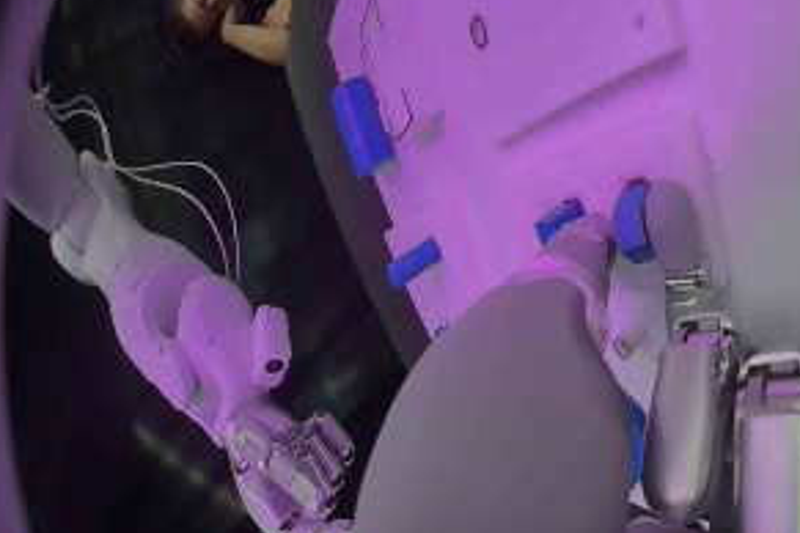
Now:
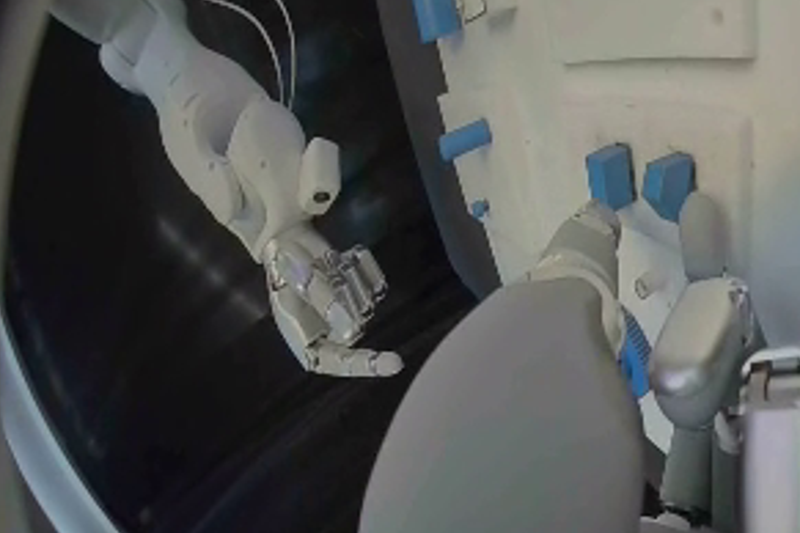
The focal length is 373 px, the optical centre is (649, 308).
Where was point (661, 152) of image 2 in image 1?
[612, 189]
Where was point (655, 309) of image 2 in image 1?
[641, 366]
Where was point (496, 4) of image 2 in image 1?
[422, 111]
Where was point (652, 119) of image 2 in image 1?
[597, 160]
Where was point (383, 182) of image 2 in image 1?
[350, 349]
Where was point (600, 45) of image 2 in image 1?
[529, 106]
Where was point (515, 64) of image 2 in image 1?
[451, 168]
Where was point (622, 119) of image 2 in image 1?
[566, 174]
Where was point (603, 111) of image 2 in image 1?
[545, 174]
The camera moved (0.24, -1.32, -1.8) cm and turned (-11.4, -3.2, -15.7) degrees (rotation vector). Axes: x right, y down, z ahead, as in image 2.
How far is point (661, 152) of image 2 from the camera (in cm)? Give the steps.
Match in image 1: (612, 189)
Lens distortion: too large to triangulate
Depth ≈ 14.9 cm
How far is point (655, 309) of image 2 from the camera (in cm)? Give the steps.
Match in image 1: (641, 366)
Lens distortion: too large to triangulate
Depth ≈ 21.1 cm
